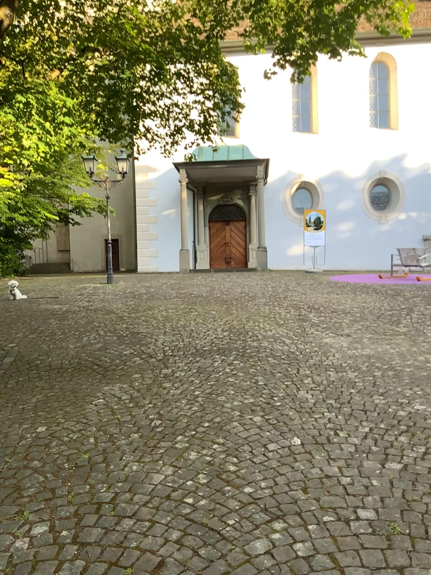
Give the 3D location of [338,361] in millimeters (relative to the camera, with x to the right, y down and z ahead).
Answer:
(1170, 756, 4480)

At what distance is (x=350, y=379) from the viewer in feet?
12.9

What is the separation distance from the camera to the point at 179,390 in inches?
157

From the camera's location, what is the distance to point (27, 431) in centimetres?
336

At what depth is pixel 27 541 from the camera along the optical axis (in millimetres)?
2066

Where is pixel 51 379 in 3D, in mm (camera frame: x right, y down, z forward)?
(-1634, 986, 4777)

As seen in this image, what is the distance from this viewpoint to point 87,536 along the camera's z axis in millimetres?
2066

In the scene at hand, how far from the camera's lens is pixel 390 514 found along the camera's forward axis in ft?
6.84

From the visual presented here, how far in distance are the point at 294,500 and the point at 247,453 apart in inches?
20.8

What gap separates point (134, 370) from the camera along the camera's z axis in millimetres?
4809

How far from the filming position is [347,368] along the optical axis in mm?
4250

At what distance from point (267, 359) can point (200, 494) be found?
8.38ft

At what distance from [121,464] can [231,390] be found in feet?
4.53

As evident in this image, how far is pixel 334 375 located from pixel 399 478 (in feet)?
5.67

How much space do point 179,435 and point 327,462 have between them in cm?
95

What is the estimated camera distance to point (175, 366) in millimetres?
4852

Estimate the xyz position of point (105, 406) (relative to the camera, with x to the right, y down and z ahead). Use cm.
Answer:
(-85, 98, 373)
